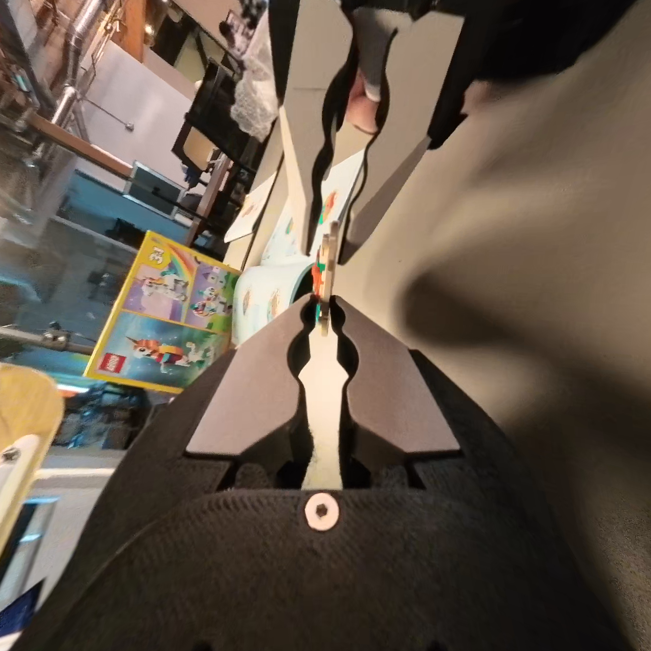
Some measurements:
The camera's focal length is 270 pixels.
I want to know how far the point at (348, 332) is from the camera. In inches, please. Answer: 4.1
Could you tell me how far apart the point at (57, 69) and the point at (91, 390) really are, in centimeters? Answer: 512.6
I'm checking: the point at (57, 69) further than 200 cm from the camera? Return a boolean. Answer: True
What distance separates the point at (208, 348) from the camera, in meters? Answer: 0.381
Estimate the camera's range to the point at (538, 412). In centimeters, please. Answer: 10.3
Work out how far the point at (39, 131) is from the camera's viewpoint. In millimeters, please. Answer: 3595
